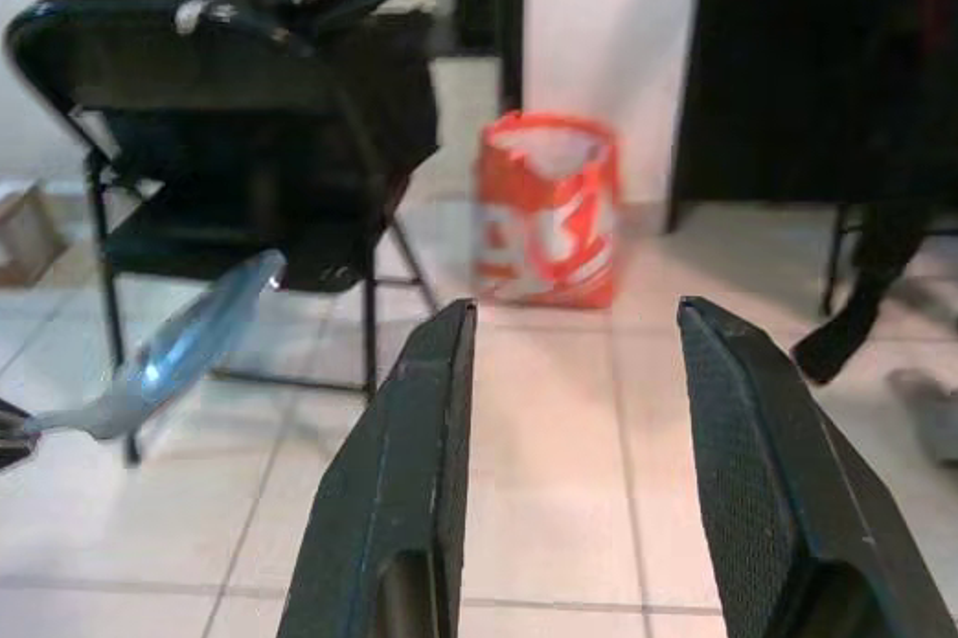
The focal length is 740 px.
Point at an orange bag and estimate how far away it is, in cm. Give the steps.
Position in the image: (550, 192)
Endpoints: (479, 208), (617, 211)
Span in pixels = √((617 − 479)² + (211 − 208)²) = 138 px
Real span ≈ 24.2 cm
Depth = focal length × real span ÷ span in pixels = 740 × 24.2 ÷ 138 = 129.8 cm
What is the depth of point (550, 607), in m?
0.894
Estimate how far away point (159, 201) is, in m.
0.962
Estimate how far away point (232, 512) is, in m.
1.011
